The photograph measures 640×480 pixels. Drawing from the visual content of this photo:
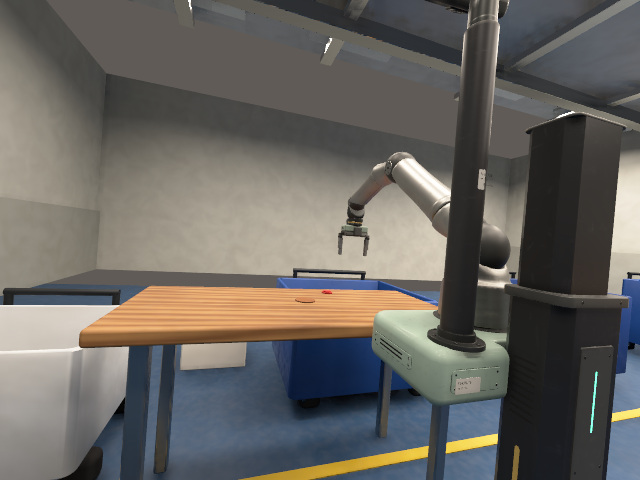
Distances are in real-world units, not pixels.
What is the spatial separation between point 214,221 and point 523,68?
20.987 ft

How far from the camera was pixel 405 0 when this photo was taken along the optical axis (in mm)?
3326

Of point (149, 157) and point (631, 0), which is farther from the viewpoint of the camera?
point (149, 157)

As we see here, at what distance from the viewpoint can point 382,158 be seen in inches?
295.24

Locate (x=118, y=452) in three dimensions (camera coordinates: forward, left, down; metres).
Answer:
(1.225, 0.896, 0.945)

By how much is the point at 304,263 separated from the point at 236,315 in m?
6.12

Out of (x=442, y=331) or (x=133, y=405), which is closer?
(x=442, y=331)

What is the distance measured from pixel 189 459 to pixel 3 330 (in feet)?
3.64

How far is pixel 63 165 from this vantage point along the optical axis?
446.7 cm

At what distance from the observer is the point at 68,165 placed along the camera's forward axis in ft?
15.08

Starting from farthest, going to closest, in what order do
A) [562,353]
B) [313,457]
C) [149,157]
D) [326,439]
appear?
[149,157] > [326,439] > [313,457] > [562,353]

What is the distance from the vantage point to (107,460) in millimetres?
1180

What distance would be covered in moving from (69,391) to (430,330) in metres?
1.21

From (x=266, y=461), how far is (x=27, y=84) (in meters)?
5.26

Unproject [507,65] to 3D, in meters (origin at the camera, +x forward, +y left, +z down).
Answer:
(4.098, -2.788, -2.595)

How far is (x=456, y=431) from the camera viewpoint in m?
1.54

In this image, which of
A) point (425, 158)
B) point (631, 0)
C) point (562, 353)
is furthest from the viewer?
point (425, 158)

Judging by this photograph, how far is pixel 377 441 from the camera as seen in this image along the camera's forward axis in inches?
55.80

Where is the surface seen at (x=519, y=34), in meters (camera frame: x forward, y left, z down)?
(3.707, -2.684, -2.765)

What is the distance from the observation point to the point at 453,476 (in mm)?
1238

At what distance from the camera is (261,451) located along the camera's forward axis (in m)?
1.29

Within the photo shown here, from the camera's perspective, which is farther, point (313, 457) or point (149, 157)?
point (149, 157)

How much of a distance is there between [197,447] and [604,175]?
1.70 m
